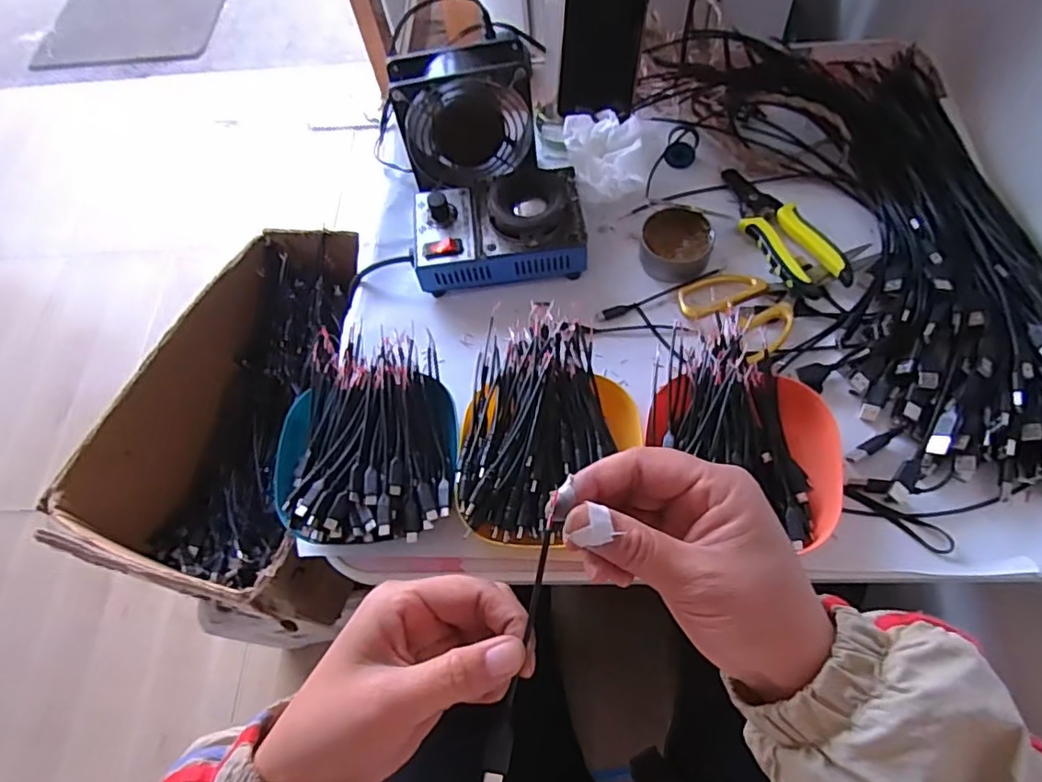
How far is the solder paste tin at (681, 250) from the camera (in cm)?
54.2
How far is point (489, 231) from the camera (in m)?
0.513
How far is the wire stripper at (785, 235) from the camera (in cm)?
54.1
